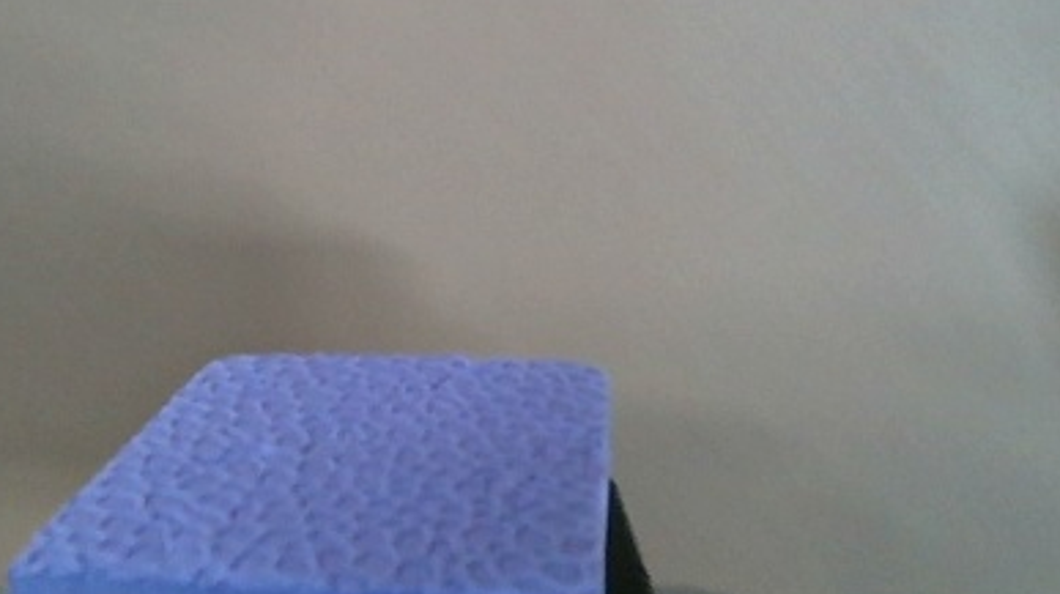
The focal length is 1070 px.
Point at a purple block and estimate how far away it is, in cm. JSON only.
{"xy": [321, 592], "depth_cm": 10.2}
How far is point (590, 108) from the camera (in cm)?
22.3
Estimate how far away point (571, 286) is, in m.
0.228
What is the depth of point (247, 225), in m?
0.226
